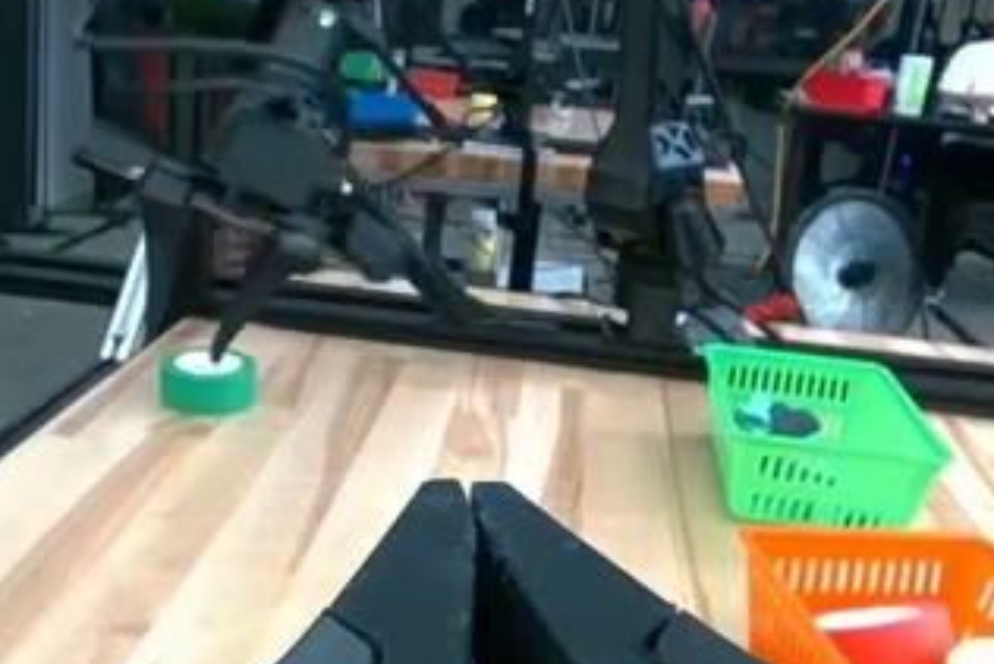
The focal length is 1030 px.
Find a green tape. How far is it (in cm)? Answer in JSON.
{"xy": [202, 388], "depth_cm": 63.3}
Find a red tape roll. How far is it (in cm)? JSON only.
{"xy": [894, 637], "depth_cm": 38.6}
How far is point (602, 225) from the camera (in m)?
0.75
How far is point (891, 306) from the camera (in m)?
3.26
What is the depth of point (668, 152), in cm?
70.6
